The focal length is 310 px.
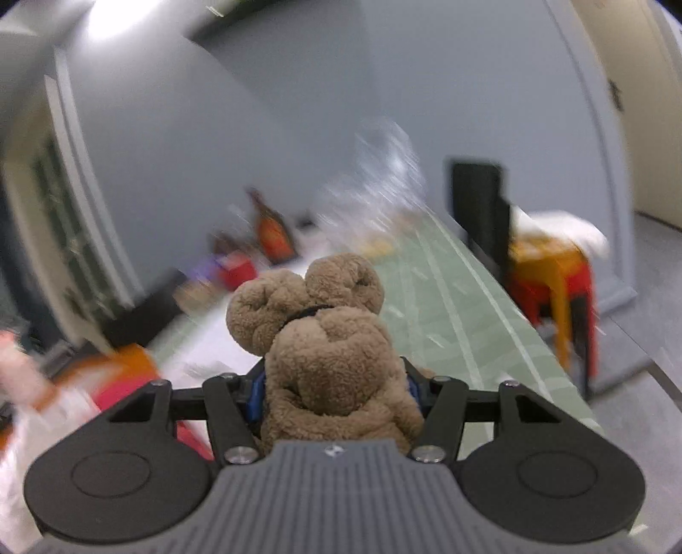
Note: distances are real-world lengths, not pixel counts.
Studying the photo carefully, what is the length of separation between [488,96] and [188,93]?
105.5cm

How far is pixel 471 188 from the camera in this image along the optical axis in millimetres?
600

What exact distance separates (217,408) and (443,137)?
3.474 ft

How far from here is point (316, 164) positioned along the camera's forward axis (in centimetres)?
99.0

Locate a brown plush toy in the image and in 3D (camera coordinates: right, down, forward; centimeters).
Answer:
(328, 341), at (-0.2, 1.6, 9.4)

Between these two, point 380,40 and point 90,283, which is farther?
point 90,283

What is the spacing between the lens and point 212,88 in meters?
0.909

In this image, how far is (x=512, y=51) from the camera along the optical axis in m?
0.754

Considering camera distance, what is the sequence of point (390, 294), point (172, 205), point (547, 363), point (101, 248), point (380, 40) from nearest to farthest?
point (547, 363) → point (390, 294) → point (380, 40) → point (172, 205) → point (101, 248)

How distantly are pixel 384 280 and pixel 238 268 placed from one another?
1.483 feet

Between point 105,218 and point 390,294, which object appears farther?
point 105,218

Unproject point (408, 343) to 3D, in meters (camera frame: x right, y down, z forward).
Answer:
(0.082, 0.063, 0.348)

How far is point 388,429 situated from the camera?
83mm

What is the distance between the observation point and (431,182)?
0.976 m

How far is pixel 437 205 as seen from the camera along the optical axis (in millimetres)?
1003

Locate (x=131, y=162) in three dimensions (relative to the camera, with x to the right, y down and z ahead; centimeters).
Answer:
(-83.2, -50.7, 103.6)

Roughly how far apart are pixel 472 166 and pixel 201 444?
64.4 centimetres

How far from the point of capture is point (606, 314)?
1.062 meters
